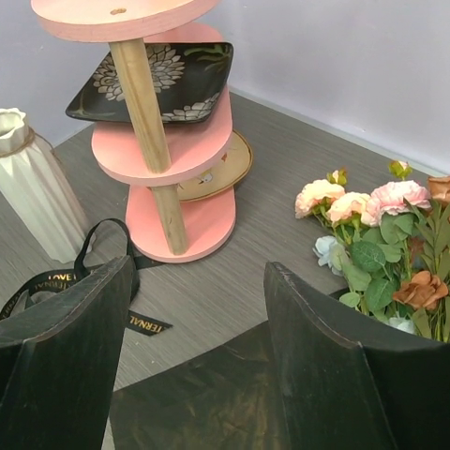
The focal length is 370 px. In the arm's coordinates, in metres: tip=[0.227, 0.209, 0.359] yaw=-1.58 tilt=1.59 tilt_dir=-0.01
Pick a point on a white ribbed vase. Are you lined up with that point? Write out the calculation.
White ribbed vase: at (29, 177)
Where the gripper would land if it went straight down: (235, 441)
Error right in the picture ≈ -0.233 m
Error up in the picture ≈ 0.254 m
Picture right, in the arm's axes = (cos(yaw), sin(yaw)) = (cos(-1.58), sin(-1.58)) = (-0.009, -1.000)
Picture up, in the arm's axes = (-sin(yaw), cos(yaw)) = (1.000, -0.009)
Move = error right × picture right + error up × picture up = -0.233 × (-0.009, -1.000) + 0.254 × (1.000, -0.009) = (0.256, 0.231) m
Goal = tip + move = (0.227, 0.209) + (0.256, 0.231) = (0.483, 0.440) m
Length of the move = √(0.256² + 0.231²) = 0.345 m
Lined up (within 0.02 m)? 0.345 ≥ 0.02, so no
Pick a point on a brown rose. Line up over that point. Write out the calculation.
Brown rose: at (419, 292)
Where the gripper would land if it went straight down: (235, 441)
Error right in the picture ≈ 0.204 m
Error up in the picture ≈ 0.116 m
Picture right, in the arm's axes = (cos(yaw), sin(yaw)) = (cos(-1.58), sin(-1.58)) = (-0.009, -1.000)
Picture up, in the arm's axes = (-sin(yaw), cos(yaw)) = (1.000, -0.009)
Move = error right × picture right + error up × picture up = 0.204 × (-0.009, -1.000) + 0.116 × (1.000, -0.009) = (0.114, -0.205) m
Goal = tip + move = (0.227, 0.209) + (0.114, -0.205) = (0.341, 0.004) m
Length of the move = √(0.114² + (-0.205)²) = 0.235 m
Lined up already (within 0.02 m)? 0.235 ≥ 0.02, so no
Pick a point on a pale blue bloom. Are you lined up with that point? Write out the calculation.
Pale blue bloom: at (329, 250)
Where the gripper would land if it went straight down: (235, 441)
Error right in the picture ≈ 0.143 m
Error up in the picture ≈ 0.225 m
Picture right, in the arm's axes = (cos(yaw), sin(yaw)) = (cos(-1.58), sin(-1.58)) = (-0.009, -1.000)
Picture up, in the arm's axes = (-sin(yaw), cos(yaw)) = (1.000, -0.009)
Move = error right × picture right + error up × picture up = 0.143 × (-0.009, -1.000) + 0.225 × (1.000, -0.009) = (0.224, -0.145) m
Goal = tip + move = (0.227, 0.209) + (0.224, -0.145) = (0.451, 0.064) m
Length of the move = √(0.224² + (-0.145)²) = 0.267 m
Lined up (within 0.02 m)? 0.267 ≥ 0.02, so no
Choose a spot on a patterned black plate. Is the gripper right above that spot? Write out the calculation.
Patterned black plate: at (189, 72)
Where the gripper would land if it went straight down: (235, 441)
Error right in the picture ≈ -0.034 m
Error up in the picture ≈ 0.413 m
Picture right, in the arm's axes = (cos(yaw), sin(yaw)) = (cos(-1.58), sin(-1.58)) = (-0.009, -1.000)
Picture up, in the arm's axes = (-sin(yaw), cos(yaw)) = (1.000, -0.009)
Move = error right × picture right + error up × picture up = -0.034 × (-0.009, -1.000) + 0.413 × (1.000, -0.009) = (0.413, 0.030) m
Goal = tip + move = (0.227, 0.209) + (0.413, 0.030) = (0.640, 0.239) m
Length of the move = √(0.413² + 0.030²) = 0.414 m
Lined up (within 0.02 m)? 0.414 ≥ 0.02, so no
